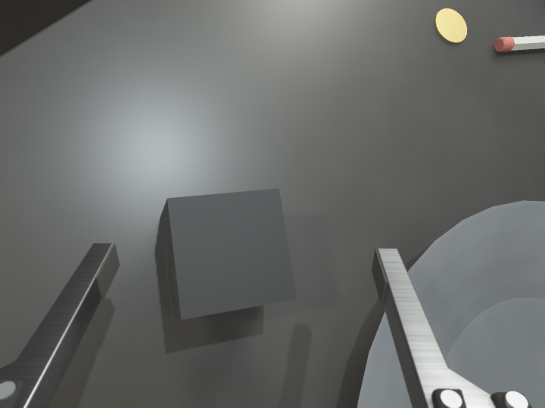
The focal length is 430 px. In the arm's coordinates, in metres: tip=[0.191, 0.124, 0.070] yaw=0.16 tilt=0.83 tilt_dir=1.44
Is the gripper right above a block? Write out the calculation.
Block: pixel (225, 252)
Spot straight below the gripper: (234, 260)
Gap right in the image ~ -0.003 m
Gap up in the image ~ 0.004 m
Image right, in the arm's axes = (cos(yaw), sin(yaw)) = (cos(0.16), sin(0.16)) = (0.987, 0.159)
Image up, in the arm's axes = (-sin(yaw), cos(yaw)) = (-0.159, 0.987)
Move = gap right * image right + gap up * image up = -0.003 * (0.987, 0.159) + 0.004 * (-0.159, 0.987) = (-0.004, 0.003) m
Target = tip + move = (0.191, 0.124) + (-0.004, 0.003) = (0.187, 0.127) m
Length of the move = sqrt((-0.004)**2 + 0.003**2) = 0.005 m
Lined up (within 0.02 m)? 0.005 < 0.02, so yes
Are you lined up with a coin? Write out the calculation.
Coin: pixel (450, 26)
Spot straight below the gripper: (234, 260)
Gap right in the image ~ 0.153 m
Gap up in the image ~ 0.170 m
Image right, in the arm's axes = (cos(yaw), sin(yaw)) = (cos(0.16), sin(0.16)) = (0.987, 0.159)
Image up, in the arm's axes = (-sin(yaw), cos(yaw)) = (-0.159, 0.987)
Move = gap right * image right + gap up * image up = 0.153 * (0.987, 0.159) + 0.170 * (-0.159, 0.987) = (0.124, 0.192) m
Target = tip + move = (0.191, 0.124) + (0.124, 0.192) = (0.315, 0.316) m
Length of the move = sqrt(0.124**2 + 0.192**2) = 0.229 m
Lined up (within 0.02 m)? 0.229 >= 0.02, so no
